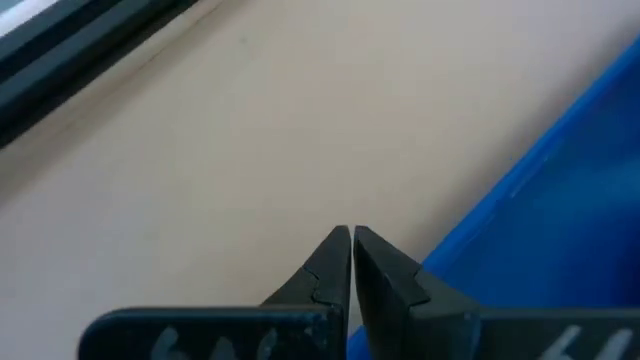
1. What is the distance between the camera and the surface at (366, 310) (millimetres)? Return JSON.
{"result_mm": 86}
2. What depth would a depth sensor at the camera report for the surface at (406, 57) (millimetres)? Return JSON.
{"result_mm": 220}
3. Which one is closer up, the surface at (56, 245) or the surface at (355, 76)? Return JSON.
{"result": "surface at (56, 245)"}
4. How far does the surface at (316, 71) lie from the point of view of this shot (millimetres)? Return JSON.
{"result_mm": 199}
5. Depth reading at the surface at (502, 223) (millimetres)? Return JSON.
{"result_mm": 200}
6. How far is the surface at (56, 245) located from the surface at (355, 76) (millimetres)? Return JSON.
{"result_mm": 182}
